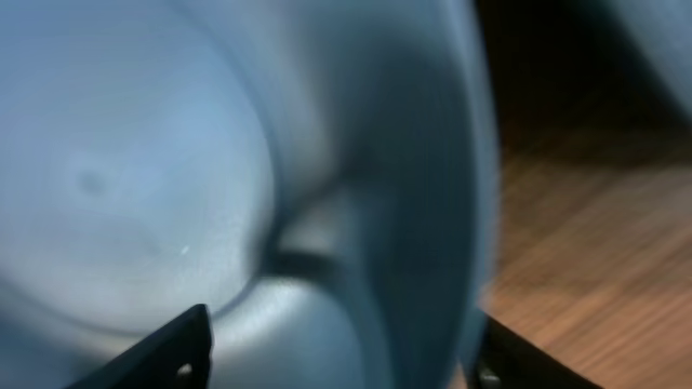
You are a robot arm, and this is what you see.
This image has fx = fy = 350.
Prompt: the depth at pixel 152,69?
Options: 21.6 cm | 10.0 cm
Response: 10.0 cm

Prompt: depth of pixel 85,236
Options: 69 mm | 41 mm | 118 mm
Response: 118 mm

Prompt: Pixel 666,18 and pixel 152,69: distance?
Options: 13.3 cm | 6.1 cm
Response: 13.3 cm

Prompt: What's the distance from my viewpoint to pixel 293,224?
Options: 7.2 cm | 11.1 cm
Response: 11.1 cm

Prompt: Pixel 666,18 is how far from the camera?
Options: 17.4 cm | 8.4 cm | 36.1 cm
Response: 8.4 cm

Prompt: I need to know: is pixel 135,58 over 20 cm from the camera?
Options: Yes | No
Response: No

